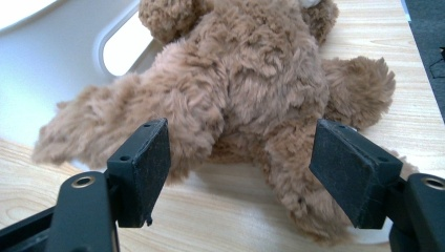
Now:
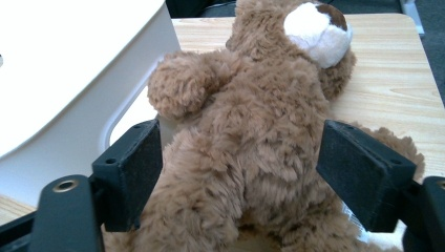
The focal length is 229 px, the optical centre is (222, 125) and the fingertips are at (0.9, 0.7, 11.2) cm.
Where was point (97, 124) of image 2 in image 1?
[91, 30]
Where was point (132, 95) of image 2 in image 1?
[126, 13]
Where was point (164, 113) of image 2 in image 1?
[154, 28]
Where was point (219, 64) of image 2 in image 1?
out of view
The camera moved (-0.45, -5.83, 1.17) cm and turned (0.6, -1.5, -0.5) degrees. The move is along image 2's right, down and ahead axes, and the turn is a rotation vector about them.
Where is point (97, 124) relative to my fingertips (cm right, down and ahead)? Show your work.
Match in image 1: (91, 30)
Lens distortion: small
Without the rotation = (91, 30) rotated by (-0.6, 1.5, 0.5) degrees = (100, 33)
Shift in y = 33 − 124 = -91 px
Pixels from centre = 33 − 125 = -92 px
Depth = (focal length × move down − pixels from centre × move ahead) ÷ shift = (229 × (-5.83) − (-92) × 1.17) ÷ (-91) = (-1335.07 − (-107.64)) ÷ (-91) = -1227.43 ÷ (-91) = 13.5 cm
Right of the camera = (x − centre x) × depth ÷ focal length = (97 − 222) × 13.5 ÷ 229 = -7.4 cm
Down from the camera = (y − centre y) × depth ÷ focal length = (124 − 125) × 13.5 ÷ 229 = -0.1 cm
From the fingertips = (right, down, depth) − fingertips = (-7.4, -0.1, 13.5) − (0.9, 0.7, 11.2) = (-8.3, -0.8, 2.3) cm
Between the fingers? no
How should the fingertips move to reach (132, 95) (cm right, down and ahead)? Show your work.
Match in image 1: (126, 13)
Lens distortion: small
Without the rotation = (126, 13) rotated by (-0.6, 1.5, 0.5) degrees = (134, 16)
Shift in y = 16 − 95 = -79 px
Pixels from centre = 16 − 125 = -109 px
Depth = (focal length × move down − pixels from centre × move ahead) ÷ shift = (229 × (-5.83) − (-109) × 1.17) ÷ (-79) = (-1335.07 − (-127.53)) ÷ (-79) = -1207.54 ÷ (-79) = 15.3 cm
Right of the camera = (x − centre x) × depth ÷ focal length = (132 − 222) × 15.3 ÷ 229 = -6.0 cm
Down from the camera = (y − centre y) × depth ÷ focal length = (95 − 125) × 15.3 ÷ 229 = -2.0 cm
From the fingertips = (right, down, depth) − fingertips = (-6.0, -2.0, 15.3) − (0.9, 0.7, 11.2) = (-6.9, -2.7, 4.1) cm
Between the fingers? no
